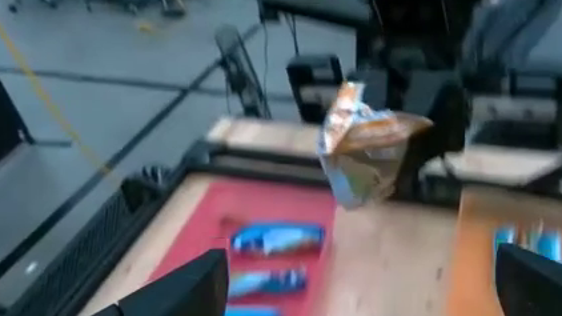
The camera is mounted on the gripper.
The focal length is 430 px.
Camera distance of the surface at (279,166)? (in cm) roughly 73.7 centimetres
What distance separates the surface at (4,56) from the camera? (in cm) roughly 368.7 centimetres
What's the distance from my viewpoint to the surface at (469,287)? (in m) roughly 0.508 metres
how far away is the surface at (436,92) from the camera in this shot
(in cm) roughly 24.3 centimetres
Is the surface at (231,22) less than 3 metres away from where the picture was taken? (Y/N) N
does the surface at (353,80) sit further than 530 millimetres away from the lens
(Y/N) N
